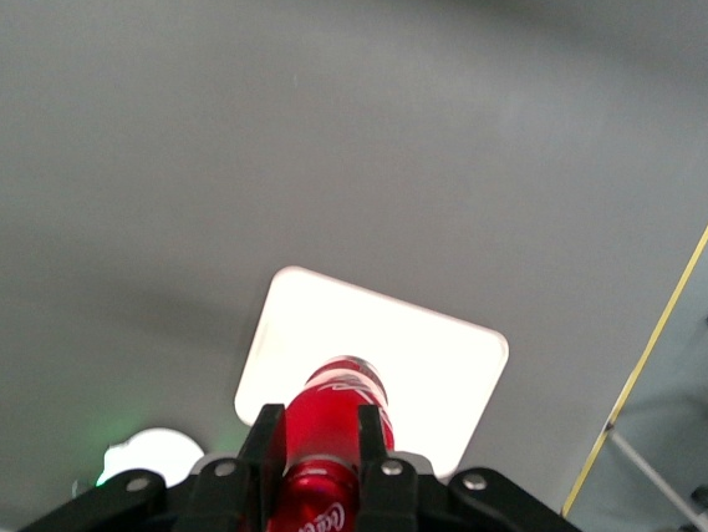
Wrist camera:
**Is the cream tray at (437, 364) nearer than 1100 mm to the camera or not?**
yep

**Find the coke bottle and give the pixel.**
(327, 446)

